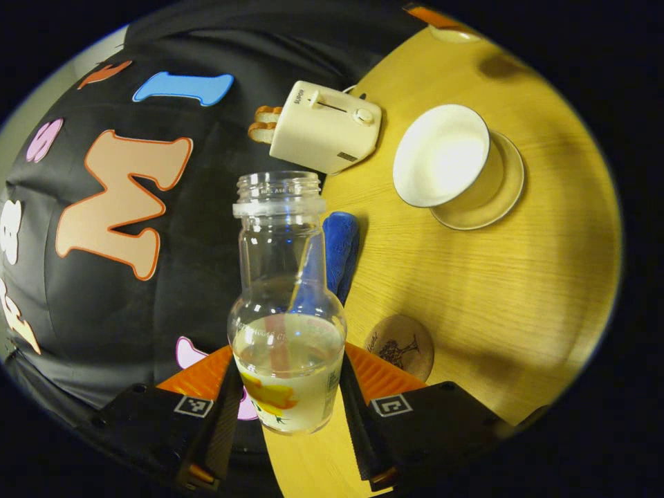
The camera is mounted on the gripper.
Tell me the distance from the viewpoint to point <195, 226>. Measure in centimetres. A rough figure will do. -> 45 cm
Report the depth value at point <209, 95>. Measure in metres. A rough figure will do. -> 0.39 m
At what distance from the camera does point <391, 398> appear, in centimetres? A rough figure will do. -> 7 cm
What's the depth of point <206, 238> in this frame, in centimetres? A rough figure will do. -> 46 cm
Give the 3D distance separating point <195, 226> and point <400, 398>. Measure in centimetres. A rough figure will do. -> 53 cm
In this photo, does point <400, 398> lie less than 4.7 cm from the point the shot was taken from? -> no
